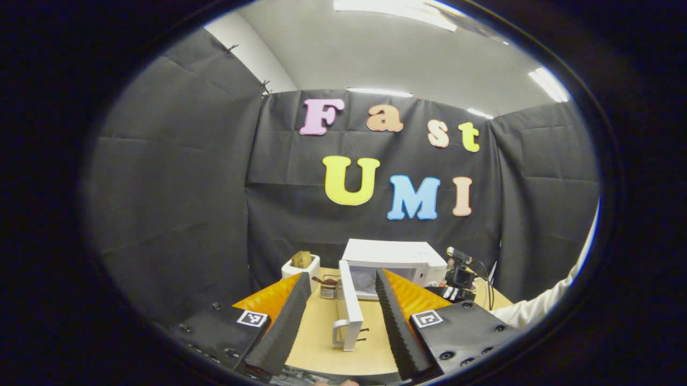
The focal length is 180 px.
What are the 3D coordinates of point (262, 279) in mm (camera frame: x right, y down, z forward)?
(-580, 664, 989)

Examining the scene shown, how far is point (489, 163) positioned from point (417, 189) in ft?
2.414

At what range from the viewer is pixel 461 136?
1027 millimetres

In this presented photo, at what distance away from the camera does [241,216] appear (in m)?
0.908

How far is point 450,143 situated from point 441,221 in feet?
2.139

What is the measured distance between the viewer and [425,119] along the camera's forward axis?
3.403 ft

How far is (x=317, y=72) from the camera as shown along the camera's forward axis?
2065 millimetres

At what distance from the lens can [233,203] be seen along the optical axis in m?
0.846

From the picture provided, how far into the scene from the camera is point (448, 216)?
1052 mm

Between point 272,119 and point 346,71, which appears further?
point 346,71

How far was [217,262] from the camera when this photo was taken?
67.0 cm

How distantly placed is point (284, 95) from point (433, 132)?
1.191 m

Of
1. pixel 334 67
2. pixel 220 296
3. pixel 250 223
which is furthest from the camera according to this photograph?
pixel 334 67

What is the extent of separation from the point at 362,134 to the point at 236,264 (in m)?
1.236

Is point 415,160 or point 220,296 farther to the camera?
point 415,160

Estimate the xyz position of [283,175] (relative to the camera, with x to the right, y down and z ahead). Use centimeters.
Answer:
(-38.4, -15.2, 102.1)

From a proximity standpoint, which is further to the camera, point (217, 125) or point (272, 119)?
point (272, 119)

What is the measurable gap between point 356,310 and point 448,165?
1168 mm

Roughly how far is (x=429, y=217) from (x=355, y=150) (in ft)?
2.324

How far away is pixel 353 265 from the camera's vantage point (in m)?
0.618

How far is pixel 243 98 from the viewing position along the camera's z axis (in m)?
0.821

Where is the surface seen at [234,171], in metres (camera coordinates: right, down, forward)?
(-0.642, -0.170, 0.849)

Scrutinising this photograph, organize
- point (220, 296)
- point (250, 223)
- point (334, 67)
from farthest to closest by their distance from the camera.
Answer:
point (334, 67) → point (250, 223) → point (220, 296)
